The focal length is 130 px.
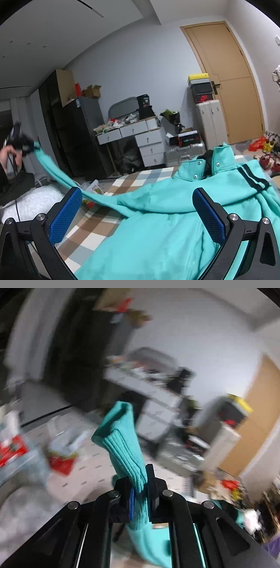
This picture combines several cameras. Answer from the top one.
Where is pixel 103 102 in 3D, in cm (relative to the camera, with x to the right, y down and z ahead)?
(-61.1, -64.9, 216.6)

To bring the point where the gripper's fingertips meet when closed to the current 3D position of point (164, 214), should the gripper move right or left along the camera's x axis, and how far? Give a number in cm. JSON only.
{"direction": "right", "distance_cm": 5.9}

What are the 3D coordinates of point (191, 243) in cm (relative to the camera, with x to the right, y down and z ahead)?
(9.3, 17.9, 16.9)

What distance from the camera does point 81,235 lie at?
28.7cm

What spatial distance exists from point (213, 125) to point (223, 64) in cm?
108.1

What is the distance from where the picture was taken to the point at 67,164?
228.0cm

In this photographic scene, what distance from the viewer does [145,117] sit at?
1.626 meters

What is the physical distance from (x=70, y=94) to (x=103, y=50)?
3.366ft

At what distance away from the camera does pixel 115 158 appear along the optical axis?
2.090 metres

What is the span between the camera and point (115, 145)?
2141 mm

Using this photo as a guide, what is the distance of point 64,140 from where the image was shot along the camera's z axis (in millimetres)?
2124

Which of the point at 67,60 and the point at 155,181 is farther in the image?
the point at 67,60

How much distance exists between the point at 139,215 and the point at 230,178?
0.284 m

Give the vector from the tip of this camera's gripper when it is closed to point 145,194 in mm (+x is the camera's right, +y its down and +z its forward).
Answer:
(18, 121, 263)

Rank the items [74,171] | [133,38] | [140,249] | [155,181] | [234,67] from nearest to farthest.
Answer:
[140,249] < [155,181] < [234,67] < [133,38] < [74,171]

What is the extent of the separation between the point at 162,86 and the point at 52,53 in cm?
203.3

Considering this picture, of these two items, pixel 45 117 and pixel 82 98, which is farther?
pixel 45 117

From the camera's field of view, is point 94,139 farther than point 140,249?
Yes

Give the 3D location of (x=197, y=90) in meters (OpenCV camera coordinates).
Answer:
(0.656, -0.576, 1.365)

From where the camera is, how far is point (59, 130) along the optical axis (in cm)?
214.4

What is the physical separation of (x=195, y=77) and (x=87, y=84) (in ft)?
6.130

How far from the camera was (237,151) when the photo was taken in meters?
1.358

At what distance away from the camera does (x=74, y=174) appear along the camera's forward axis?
7.162ft

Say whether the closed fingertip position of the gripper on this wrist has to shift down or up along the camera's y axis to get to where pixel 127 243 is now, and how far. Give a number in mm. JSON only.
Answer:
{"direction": "down", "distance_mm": 159}

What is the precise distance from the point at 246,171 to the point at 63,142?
8.303 feet

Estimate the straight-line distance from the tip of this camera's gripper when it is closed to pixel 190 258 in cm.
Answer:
16.7

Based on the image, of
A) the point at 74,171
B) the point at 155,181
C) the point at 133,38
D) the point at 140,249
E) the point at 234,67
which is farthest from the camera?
the point at 74,171
